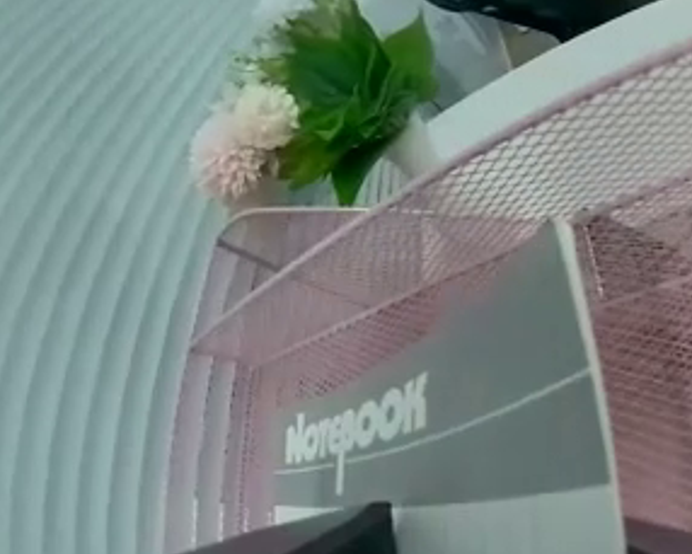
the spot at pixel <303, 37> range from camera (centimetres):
30
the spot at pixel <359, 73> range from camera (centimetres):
29
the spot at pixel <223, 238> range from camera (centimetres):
31
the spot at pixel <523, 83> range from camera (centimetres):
54
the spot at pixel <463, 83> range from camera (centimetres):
110
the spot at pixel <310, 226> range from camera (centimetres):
28
